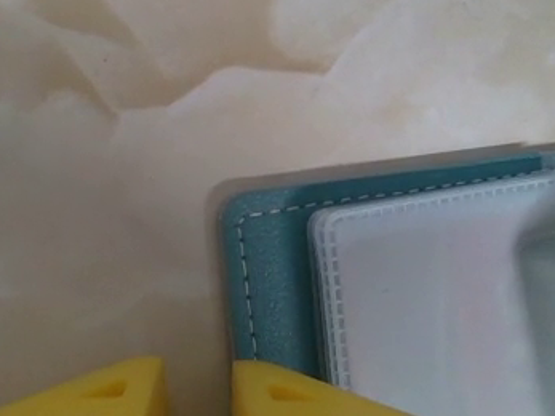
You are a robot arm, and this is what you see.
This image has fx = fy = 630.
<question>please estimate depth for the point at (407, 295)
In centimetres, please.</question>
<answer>About 10.5 cm.</answer>
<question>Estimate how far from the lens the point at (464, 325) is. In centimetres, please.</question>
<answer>About 10.8 cm.</answer>
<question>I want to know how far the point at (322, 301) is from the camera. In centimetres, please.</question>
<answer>About 10.0 cm.</answer>
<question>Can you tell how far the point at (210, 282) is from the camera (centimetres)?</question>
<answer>About 9.7 cm.</answer>
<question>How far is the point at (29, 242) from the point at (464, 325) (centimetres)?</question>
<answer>About 7.0 cm.</answer>
